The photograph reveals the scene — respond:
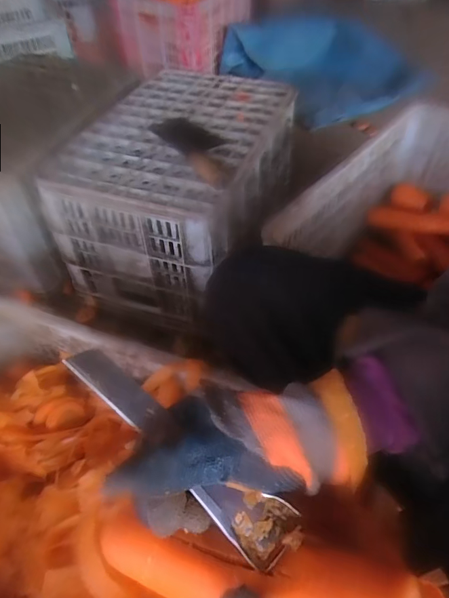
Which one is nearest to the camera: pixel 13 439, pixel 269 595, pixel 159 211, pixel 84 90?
pixel 269 595

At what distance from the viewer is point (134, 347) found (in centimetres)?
46.9

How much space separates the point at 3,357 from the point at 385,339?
20.01 inches

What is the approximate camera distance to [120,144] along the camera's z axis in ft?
2.445

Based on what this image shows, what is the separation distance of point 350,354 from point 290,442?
77 millimetres

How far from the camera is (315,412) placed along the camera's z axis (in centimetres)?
24.2

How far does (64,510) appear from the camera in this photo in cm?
38.7

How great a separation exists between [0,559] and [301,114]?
1.363 metres

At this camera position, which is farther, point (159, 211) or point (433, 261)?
point (433, 261)

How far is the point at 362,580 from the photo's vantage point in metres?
0.213

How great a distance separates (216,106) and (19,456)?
720mm

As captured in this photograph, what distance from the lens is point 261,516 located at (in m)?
0.238

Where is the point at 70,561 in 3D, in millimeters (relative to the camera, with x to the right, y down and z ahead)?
(-135, 229, 363)

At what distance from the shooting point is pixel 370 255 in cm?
85.7

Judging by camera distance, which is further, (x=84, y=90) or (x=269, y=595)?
(x=84, y=90)

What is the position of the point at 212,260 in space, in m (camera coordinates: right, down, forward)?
(-0.019, -0.062, 0.665)

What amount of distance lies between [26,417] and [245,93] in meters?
0.740

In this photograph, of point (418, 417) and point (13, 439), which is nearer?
point (418, 417)

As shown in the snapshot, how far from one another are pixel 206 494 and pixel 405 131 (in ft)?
2.607

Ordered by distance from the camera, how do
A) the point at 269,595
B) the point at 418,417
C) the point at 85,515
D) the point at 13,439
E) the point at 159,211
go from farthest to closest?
the point at 159,211 > the point at 13,439 > the point at 85,515 > the point at 418,417 > the point at 269,595

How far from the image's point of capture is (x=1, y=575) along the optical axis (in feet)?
1.308

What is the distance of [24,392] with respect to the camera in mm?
501

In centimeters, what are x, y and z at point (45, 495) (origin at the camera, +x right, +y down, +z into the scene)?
(-17.8, 19.5, 41.3)
